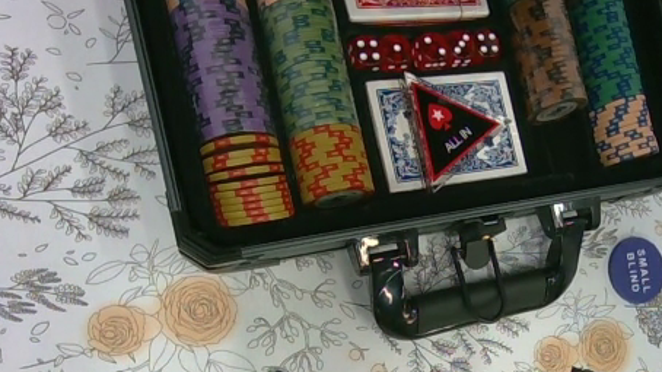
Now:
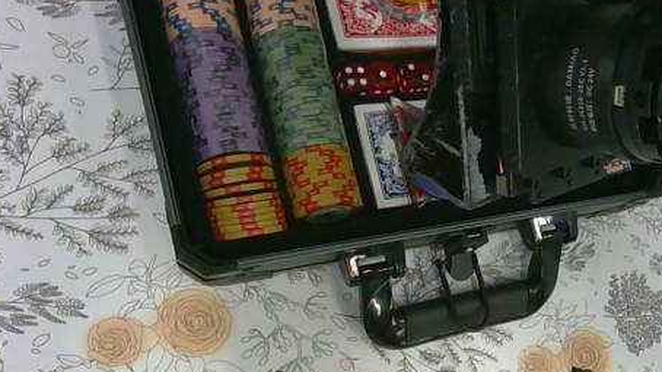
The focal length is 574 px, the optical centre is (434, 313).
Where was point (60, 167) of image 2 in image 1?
[57, 146]
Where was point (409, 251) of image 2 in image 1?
[422, 237]
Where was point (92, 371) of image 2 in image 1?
[93, 360]
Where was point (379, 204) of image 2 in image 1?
[392, 188]
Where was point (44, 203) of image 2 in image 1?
[41, 185]
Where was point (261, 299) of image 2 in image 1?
[268, 287]
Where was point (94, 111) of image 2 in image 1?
[91, 87]
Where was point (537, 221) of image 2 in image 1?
[558, 207]
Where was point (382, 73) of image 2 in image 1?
[396, 47]
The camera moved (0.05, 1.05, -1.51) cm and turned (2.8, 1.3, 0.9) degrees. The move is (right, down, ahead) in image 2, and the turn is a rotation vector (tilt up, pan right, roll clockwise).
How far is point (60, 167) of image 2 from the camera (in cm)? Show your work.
Same point in image 1: (57, 146)
Lens distortion: small
With the camera's turn undone = (57, 146) rotated by (-2.8, -1.3, -0.9) degrees = (41, 180)
Disparity in x = 41 - 60 = -19 px
Pixels from centre = 41 - 434 = -393 px
Depth = (focal length * move right - pixels from centre * move ahead) / disparity = (574 * 0.05 - (-393) * (-1.51)) / (-19) = (28.7 - 593.43) / (-19) = -564.73 / (-19) = 29.7 cm
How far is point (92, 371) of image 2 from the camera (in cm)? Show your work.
Same point in image 1: (93, 360)
Lens distortion: small
With the camera's turn undone = (93, 360) rotated by (-2.8, -1.3, -0.9) degrees = (74, 395)
Disparity in y = 395 - 371 = 24 px
Pixels from centre = 395 - 313 = 82 px
Depth = (focal length * move down - pixels from centre * move ahead) / disparity = (574 * 1.05 - 82 * (-1.51)) / 24 = (602.7 - (-123.82)) / 24 = 726.52 / 24 = 30.3 cm
